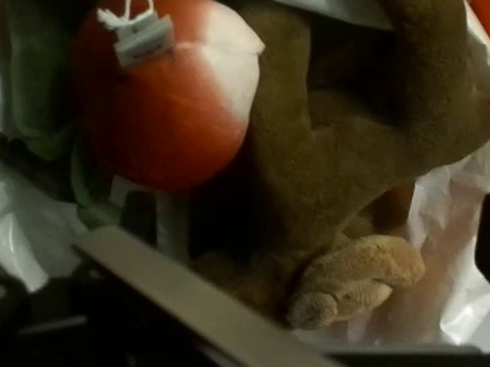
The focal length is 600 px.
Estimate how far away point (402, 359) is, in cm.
9.3
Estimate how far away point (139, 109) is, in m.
0.21
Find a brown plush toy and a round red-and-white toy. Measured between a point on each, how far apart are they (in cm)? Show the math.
Brown plush toy: pixel (326, 167), depth ≈ 22.9 cm
Round red-and-white toy: pixel (162, 110), depth ≈ 21.1 cm
Gap across the image ≈ 6.5 cm
Depth gap = 22.9 - 21.1 = 1.8 cm
Straight-line distance = √(gap across the image² + depth gap²) = √(6.5² + 1.8²) = 6.7 cm
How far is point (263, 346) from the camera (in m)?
0.09
